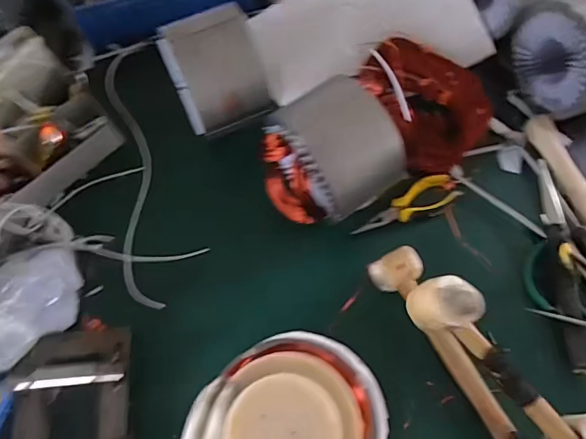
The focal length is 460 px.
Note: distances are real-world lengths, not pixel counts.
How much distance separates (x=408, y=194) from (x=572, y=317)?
9.78 inches

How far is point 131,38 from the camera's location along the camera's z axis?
0.743 m

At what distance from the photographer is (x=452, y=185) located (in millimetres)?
634

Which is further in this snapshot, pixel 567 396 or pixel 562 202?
pixel 562 202

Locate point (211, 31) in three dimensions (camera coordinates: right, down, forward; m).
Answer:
(-0.100, -0.231, 0.560)

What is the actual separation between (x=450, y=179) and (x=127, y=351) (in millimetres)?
483

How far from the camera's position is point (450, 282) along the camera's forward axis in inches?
14.63

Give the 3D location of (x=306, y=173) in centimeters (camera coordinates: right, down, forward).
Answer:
(1.5, -5.2, 51.5)

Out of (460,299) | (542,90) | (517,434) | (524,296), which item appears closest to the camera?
(460,299)

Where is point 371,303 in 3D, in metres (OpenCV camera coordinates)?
(0.106, 0.114, 0.615)

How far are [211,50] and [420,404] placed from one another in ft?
1.655

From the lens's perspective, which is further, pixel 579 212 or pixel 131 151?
pixel 131 151

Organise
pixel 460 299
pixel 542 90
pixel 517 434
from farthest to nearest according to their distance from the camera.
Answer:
pixel 542 90
pixel 517 434
pixel 460 299

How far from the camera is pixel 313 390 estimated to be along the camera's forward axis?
1.052 feet

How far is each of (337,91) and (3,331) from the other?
0.468 m

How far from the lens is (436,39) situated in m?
0.715

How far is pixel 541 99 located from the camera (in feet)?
2.195

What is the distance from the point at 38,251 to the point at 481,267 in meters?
0.574

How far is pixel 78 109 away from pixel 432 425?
607 mm

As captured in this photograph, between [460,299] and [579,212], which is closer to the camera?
[460,299]

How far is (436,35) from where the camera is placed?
713 mm

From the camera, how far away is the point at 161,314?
59.6 cm

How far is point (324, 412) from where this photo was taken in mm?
316
